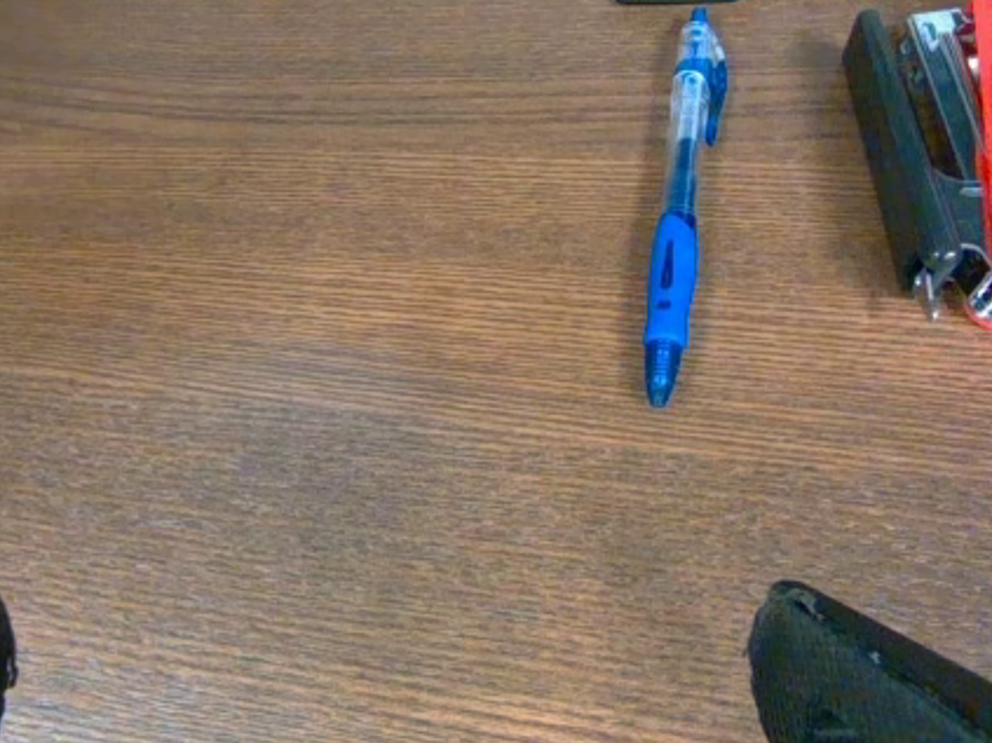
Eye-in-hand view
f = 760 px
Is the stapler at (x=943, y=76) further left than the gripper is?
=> no
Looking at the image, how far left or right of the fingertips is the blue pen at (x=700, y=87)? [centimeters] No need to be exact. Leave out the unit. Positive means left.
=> -9
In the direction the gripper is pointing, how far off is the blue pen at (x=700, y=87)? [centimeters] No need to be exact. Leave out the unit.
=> 17
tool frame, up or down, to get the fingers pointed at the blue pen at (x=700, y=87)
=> up
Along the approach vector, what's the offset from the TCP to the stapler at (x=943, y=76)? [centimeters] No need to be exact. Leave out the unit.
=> 15
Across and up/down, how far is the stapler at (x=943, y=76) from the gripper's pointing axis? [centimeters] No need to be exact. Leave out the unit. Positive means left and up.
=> -15, 5
